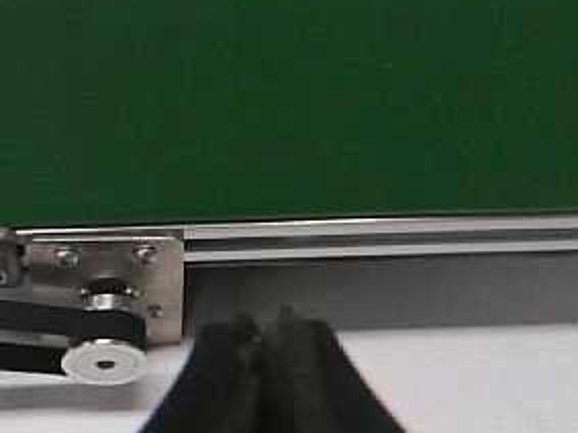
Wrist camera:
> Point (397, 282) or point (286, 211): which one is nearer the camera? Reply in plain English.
Point (286, 211) is closer to the camera.
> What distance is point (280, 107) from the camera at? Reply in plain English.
Around 13.5 in.
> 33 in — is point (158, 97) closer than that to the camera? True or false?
True
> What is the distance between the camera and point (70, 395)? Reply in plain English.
Approximately 13.9 in.
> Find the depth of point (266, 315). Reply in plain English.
Somewhere near 14.9 in.
